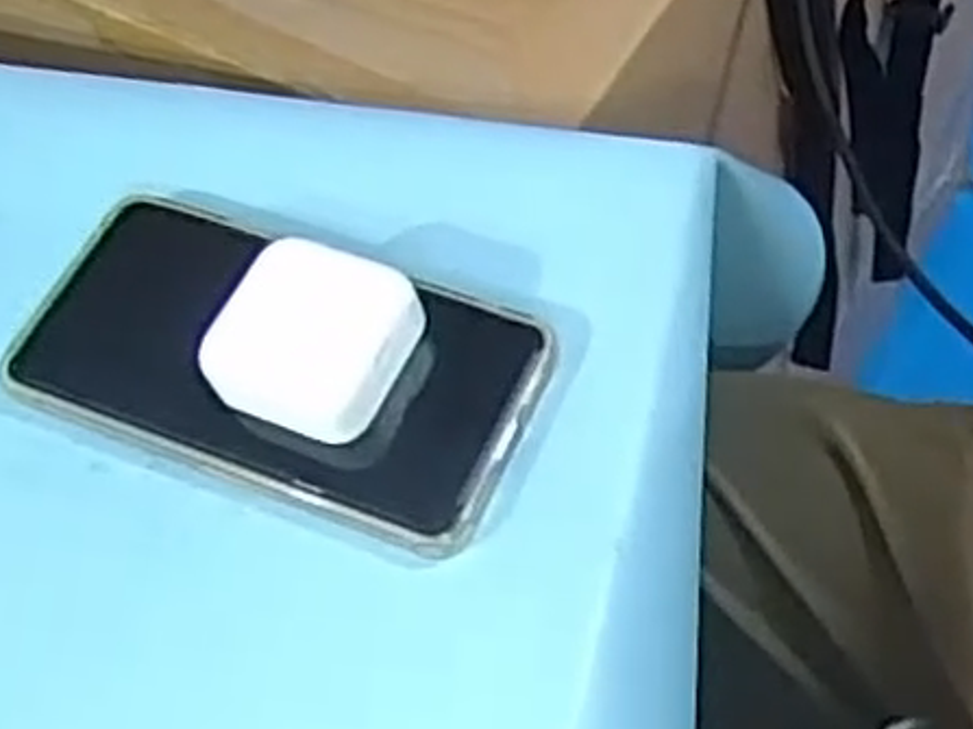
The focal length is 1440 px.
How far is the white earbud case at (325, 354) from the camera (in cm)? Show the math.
Edge pixels: (359, 255), (263, 422)
Actual span ≈ 5.9 cm
Span in the image = √((359 - 263)² + (422 - 255)²) = 193 px
Distance from the camera = focal length × actual span / span in the image = 1440 × 5.9 / 193 = 44.0 cm
